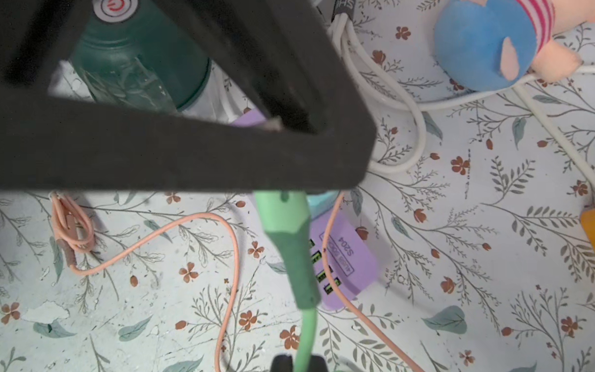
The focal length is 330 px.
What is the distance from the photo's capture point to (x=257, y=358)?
0.24m

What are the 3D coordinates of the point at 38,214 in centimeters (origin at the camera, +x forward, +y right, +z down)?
(27.2, -21.4, 2.2)

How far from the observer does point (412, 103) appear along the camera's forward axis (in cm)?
29.9

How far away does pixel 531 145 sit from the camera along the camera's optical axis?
0.31 metres

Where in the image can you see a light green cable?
[283,227]

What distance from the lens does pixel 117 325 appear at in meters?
0.25

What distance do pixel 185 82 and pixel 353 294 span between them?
0.589 ft

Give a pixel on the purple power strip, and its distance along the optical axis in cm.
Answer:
(341, 252), 24.0 cm

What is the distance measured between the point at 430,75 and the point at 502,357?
0.24 meters

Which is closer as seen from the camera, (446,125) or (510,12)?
(510,12)

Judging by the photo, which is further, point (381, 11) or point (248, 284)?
point (381, 11)

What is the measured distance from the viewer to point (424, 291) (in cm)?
26.3

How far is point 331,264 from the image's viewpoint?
23.7 centimetres

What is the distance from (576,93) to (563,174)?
88 mm

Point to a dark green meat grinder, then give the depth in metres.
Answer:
[137, 53], 0.196 metres

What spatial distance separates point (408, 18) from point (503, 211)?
204mm

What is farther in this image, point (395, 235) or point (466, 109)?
point (466, 109)

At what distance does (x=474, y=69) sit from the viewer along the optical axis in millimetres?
278

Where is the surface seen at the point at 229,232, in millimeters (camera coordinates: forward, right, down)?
(271, -56, 35)

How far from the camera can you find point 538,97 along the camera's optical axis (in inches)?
12.67
